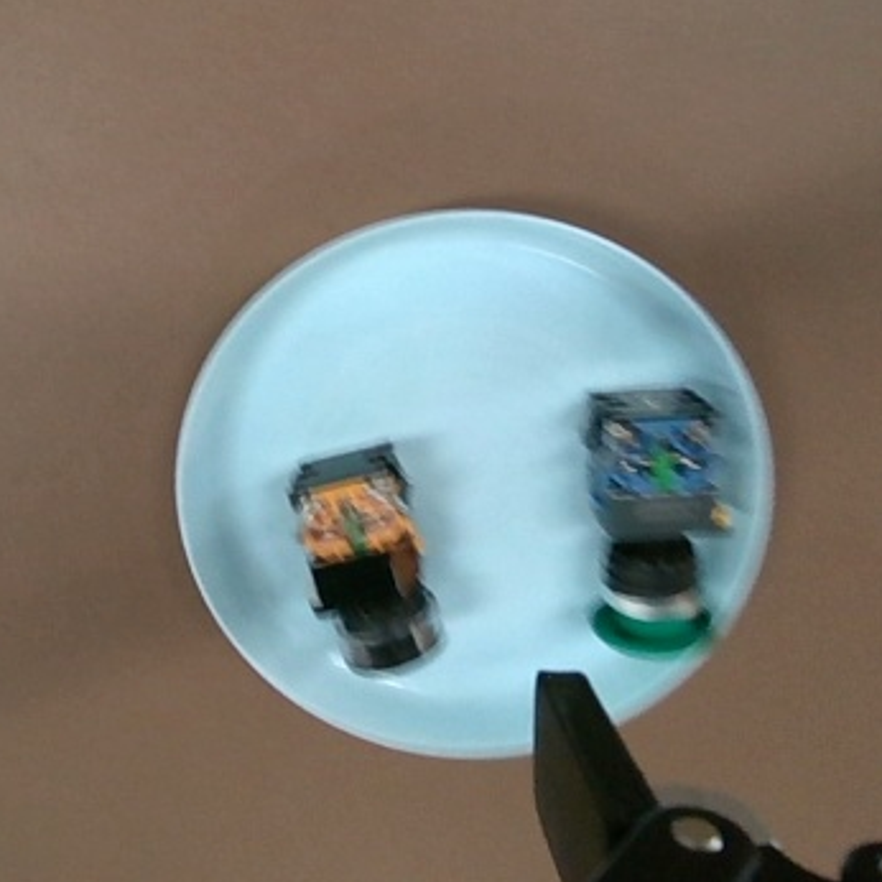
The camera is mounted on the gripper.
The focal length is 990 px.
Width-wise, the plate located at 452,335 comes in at 18.5 centimetres.
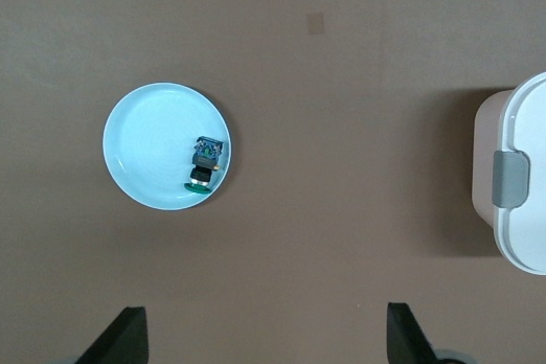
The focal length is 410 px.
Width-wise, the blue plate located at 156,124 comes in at 18.2 centimetres.
